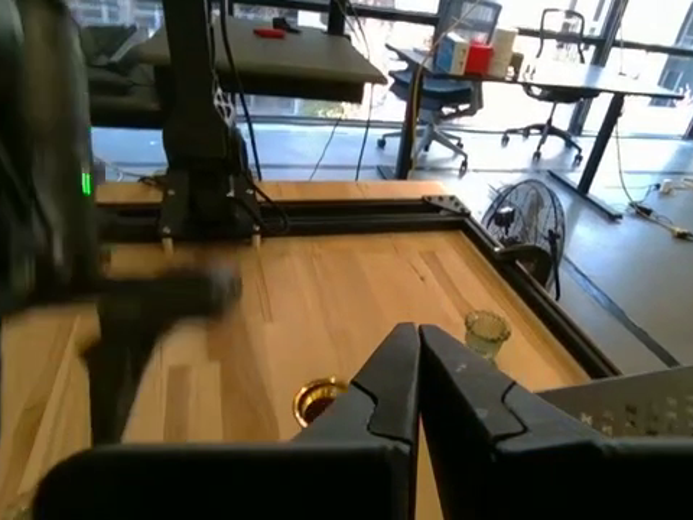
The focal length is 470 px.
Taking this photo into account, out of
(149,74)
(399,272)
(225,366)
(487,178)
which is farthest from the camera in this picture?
(487,178)

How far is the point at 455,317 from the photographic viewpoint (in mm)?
532

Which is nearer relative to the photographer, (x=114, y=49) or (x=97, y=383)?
(x=97, y=383)

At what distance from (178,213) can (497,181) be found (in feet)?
9.710

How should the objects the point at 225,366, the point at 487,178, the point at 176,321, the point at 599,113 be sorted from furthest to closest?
1. the point at 599,113
2. the point at 487,178
3. the point at 225,366
4. the point at 176,321

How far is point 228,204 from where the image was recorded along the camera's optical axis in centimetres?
60.8

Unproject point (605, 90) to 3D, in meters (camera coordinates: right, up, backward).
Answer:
(1.410, 0.923, -2.435)

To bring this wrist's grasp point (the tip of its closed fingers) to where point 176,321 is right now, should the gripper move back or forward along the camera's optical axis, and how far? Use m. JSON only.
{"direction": "forward", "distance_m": 0.089}

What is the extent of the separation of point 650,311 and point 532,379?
209.9 cm

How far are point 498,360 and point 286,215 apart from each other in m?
0.343

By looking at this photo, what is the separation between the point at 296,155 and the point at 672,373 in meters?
3.065

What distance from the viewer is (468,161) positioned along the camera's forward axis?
3.485m

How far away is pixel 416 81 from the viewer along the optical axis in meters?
2.403

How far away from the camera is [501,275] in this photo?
61.5 cm

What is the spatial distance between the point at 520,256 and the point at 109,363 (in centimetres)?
52.9

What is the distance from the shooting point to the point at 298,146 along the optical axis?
10.936ft

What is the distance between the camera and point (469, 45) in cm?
215.8

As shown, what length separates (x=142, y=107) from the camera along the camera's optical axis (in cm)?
86.4

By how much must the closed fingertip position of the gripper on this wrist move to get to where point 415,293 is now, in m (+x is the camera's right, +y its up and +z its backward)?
(0.065, -0.022, -0.455)

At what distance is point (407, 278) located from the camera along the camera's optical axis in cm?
58.9

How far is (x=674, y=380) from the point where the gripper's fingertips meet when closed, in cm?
25.9

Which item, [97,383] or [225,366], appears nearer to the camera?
[97,383]

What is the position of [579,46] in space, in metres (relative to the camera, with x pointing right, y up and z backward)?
(1.939, 1.771, -3.737)

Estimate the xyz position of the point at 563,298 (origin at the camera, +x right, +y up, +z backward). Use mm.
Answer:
(1036, -182, -2155)

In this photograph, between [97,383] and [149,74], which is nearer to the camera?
[97,383]

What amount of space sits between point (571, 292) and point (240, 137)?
2.047 metres

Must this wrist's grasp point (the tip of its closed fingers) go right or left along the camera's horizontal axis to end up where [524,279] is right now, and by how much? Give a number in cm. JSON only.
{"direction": "right", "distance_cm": 21.2}
